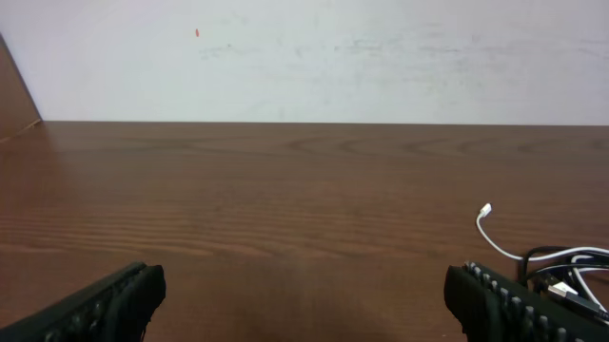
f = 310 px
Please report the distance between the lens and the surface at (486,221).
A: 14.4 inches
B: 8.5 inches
A

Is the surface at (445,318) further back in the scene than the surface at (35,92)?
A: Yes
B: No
B

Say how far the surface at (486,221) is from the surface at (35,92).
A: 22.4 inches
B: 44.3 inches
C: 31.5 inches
C

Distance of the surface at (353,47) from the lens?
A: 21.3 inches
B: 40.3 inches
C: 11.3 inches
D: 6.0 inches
A

